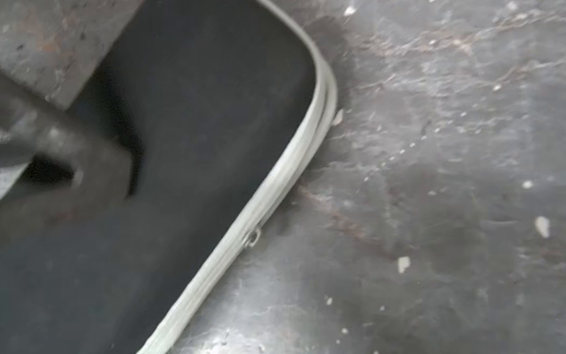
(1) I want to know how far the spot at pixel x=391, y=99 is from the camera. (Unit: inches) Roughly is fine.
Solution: 6 in
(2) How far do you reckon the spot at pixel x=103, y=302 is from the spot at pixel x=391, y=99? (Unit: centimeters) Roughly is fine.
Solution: 13 cm
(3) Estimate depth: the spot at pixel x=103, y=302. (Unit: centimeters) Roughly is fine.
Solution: 13 cm
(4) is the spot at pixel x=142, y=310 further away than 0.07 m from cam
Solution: yes
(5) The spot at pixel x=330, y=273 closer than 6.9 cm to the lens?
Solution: no
